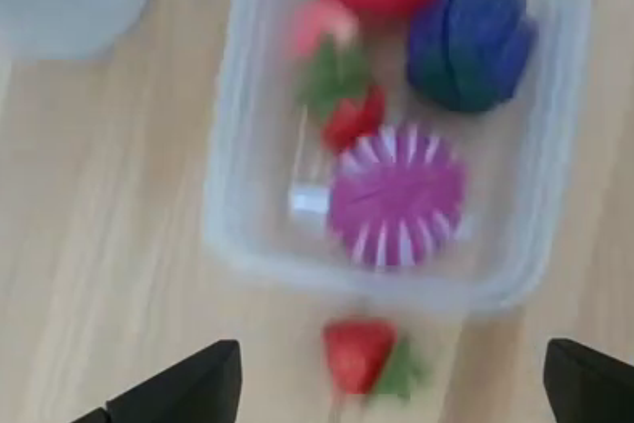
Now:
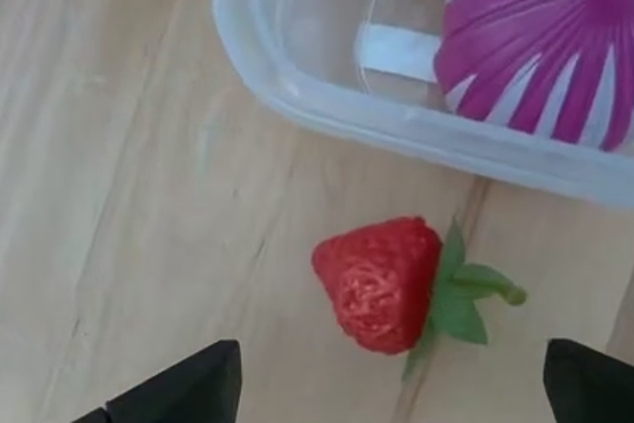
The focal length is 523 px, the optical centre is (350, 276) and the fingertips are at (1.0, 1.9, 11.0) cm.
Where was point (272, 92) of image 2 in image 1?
[234, 268]
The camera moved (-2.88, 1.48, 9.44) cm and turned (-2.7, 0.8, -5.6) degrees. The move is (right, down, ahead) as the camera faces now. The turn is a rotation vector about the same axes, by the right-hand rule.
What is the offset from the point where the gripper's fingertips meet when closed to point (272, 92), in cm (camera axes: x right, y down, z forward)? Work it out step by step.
Match in image 1: (234, 268)
Lens distortion: small
Without the rotation = (234, 268) rotated by (2.7, -0.8, 5.6) degrees = (229, 232)
Shift in y = 232 - 92 = 140 px
Pixels from centre = 232 - 276 = -44 px
Depth = (focal length · move down - pixels from centre · move ahead) / shift = (523 · 1.48 - (-44) · 9.44) / 140 = (774.04 - (-415.36)) / 140 = 1189.4 / 140 = 8.5 cm
Right of the camera = (x - centre x) · depth / focal length = (272 - 350) · 8.5 / 523 = -1.3 cm
Down from the camera = (y - centre y) · depth / focal length = (92 - 276) · 8.5 / 523 = -3.0 cm
Offset = (right, down, depth) - fingertips = (-1.3, -3.0, 8.5) - (1.0, 1.9, 11.0) = (-2.3, -4.9, -2.5) cm
Between the fingers? no
